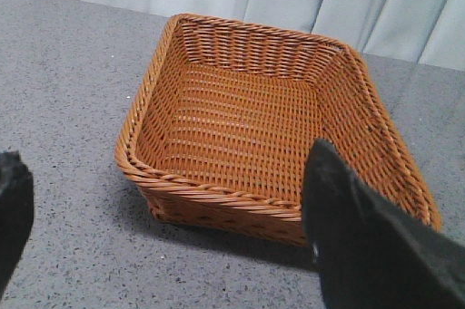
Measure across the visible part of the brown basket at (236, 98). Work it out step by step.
True span: about 24.5 cm
Edges: (130, 108), (411, 157)
Apparent span = sqrt((411 - 130)^2 + (157 - 108)^2) = 285 px
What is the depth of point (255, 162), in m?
0.433
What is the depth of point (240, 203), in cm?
30.7
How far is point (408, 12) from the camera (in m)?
0.716
